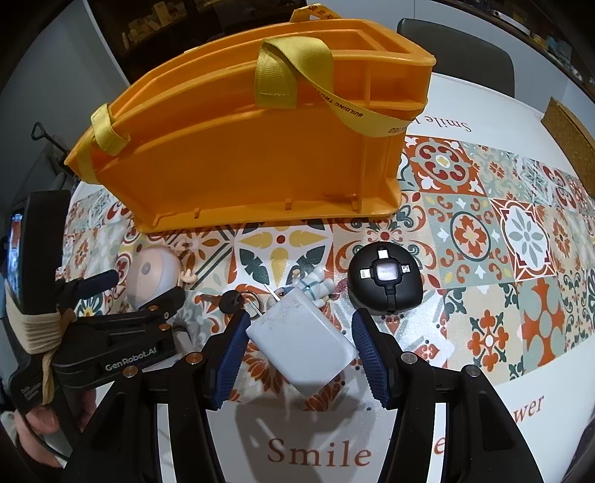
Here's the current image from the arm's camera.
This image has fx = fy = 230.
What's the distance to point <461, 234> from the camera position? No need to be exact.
18 cm
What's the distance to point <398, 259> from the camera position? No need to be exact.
15 cm
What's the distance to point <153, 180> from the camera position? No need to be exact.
16 cm
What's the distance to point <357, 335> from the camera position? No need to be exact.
11 cm
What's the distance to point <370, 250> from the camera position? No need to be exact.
16 cm
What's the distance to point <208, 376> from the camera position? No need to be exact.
7 cm
